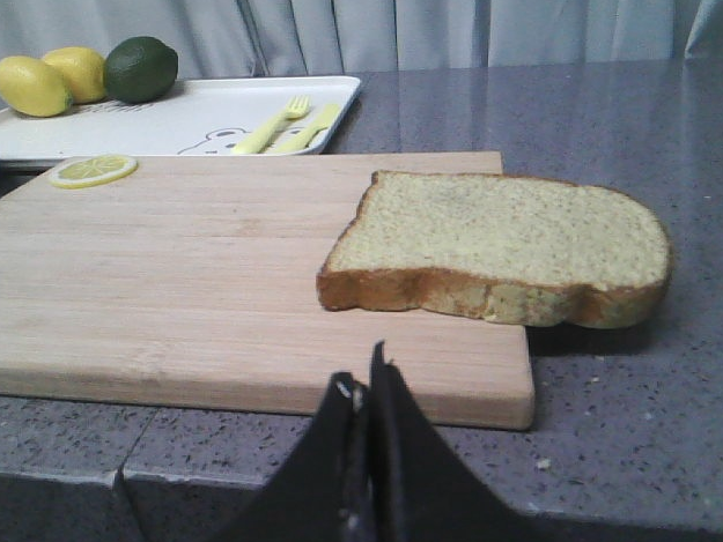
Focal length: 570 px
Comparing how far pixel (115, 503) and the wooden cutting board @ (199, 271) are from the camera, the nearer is pixel (115, 503).
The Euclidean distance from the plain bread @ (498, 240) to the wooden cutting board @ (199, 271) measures 14 cm.
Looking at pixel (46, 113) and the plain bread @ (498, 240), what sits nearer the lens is the plain bread @ (498, 240).
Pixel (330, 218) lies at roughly 32 cm from the camera.
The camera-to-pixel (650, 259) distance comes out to 24 cm.
